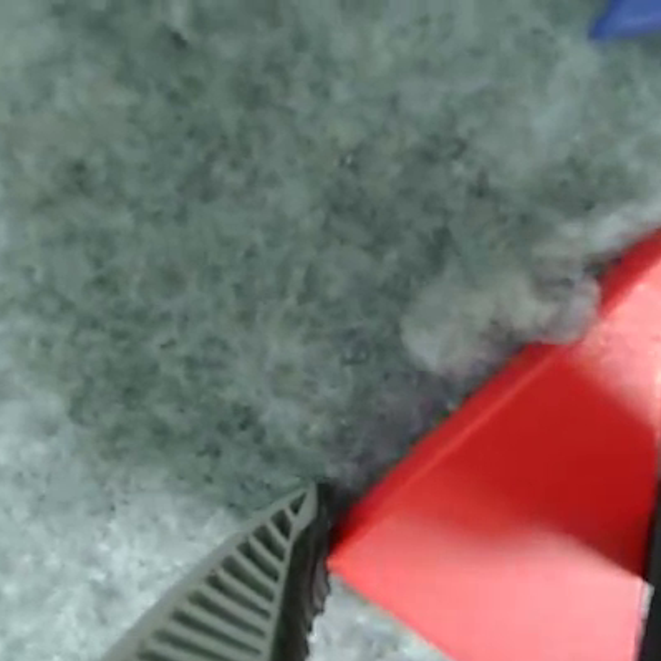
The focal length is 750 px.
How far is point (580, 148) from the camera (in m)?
0.098
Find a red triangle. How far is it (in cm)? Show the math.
Position in the image: (499, 542)
Endpoints: (398, 466), (654, 500)
Apparent span = sqrt((654 - 398)^2 + (500 - 466)^2) = 258 px
Physical span: about 4.0 cm
Distance = focal length * physical span / apparent span = 750 * 4.0 / 258 = 11.6 cm
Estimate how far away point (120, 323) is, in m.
0.109
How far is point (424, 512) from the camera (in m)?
0.115
